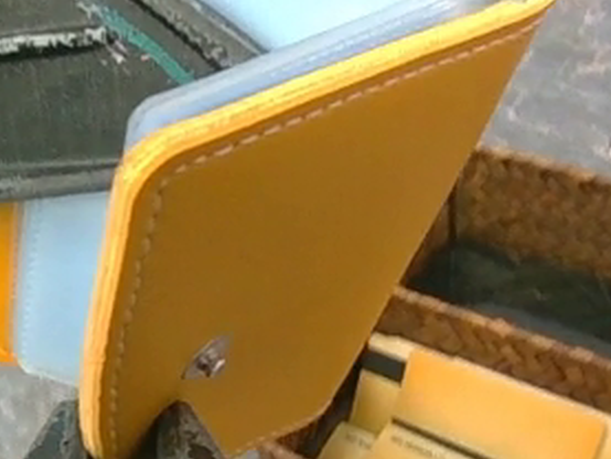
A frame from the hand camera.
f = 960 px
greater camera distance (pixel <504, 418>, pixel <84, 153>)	pixel <504, 418>
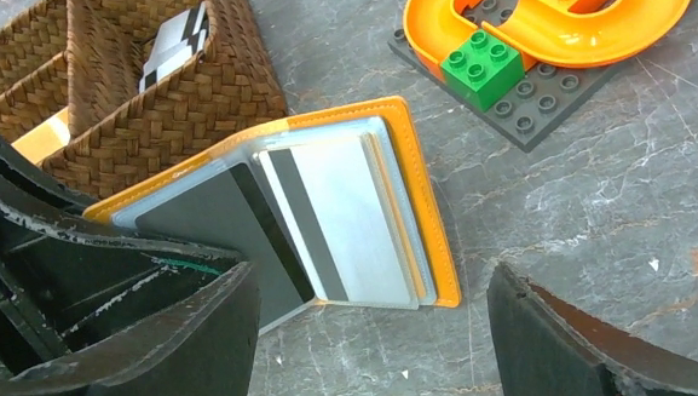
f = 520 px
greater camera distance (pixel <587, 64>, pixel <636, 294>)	pixel <587, 64>
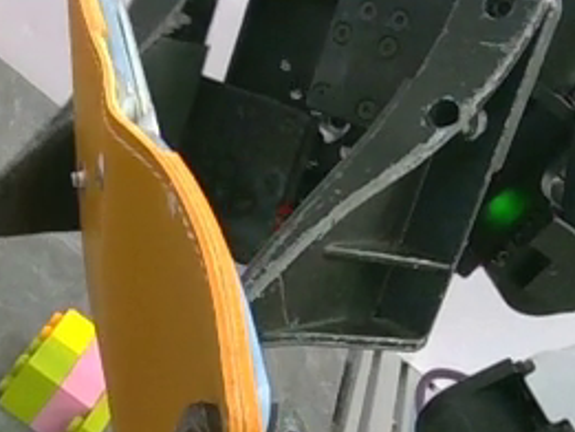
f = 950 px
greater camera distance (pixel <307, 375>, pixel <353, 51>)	pixel <307, 375>
